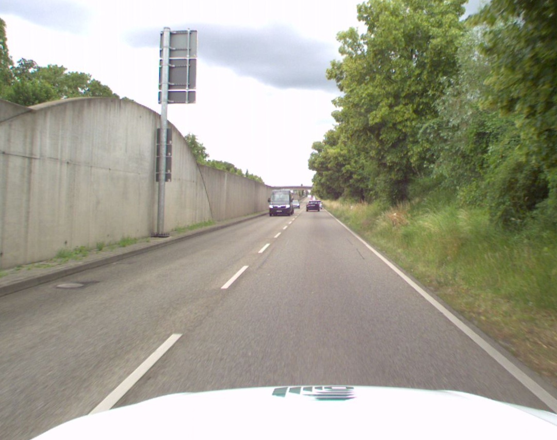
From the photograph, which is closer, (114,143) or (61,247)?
(61,247)

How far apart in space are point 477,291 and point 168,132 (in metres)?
14.4

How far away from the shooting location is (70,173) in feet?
42.0

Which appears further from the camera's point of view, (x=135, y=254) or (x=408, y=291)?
(x=135, y=254)

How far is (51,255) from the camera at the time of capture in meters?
12.0

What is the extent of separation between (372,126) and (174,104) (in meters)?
8.65

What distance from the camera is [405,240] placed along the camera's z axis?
48.7ft

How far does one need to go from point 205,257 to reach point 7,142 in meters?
5.56

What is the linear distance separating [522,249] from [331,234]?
12.7m

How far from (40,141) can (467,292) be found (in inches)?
370

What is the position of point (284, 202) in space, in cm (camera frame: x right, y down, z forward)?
(77, -174, 4841)

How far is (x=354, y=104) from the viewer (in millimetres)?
21450

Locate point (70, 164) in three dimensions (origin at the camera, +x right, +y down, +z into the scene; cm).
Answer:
(-512, -139, 1270)

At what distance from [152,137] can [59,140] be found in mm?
6891

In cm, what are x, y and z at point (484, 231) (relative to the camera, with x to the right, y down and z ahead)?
(426, 22, 1006)

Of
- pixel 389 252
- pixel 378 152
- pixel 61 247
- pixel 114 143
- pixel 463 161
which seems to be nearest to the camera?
pixel 61 247

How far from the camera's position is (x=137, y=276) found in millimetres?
10402

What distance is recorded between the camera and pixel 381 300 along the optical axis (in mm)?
7525

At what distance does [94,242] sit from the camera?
1428 centimetres

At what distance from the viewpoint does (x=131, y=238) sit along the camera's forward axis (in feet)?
53.7

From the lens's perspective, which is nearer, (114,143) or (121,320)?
(121,320)

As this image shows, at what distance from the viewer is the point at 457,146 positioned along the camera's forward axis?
16587 mm

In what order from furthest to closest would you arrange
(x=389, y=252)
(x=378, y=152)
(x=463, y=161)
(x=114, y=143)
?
1. (x=378, y=152)
2. (x=463, y=161)
3. (x=114, y=143)
4. (x=389, y=252)
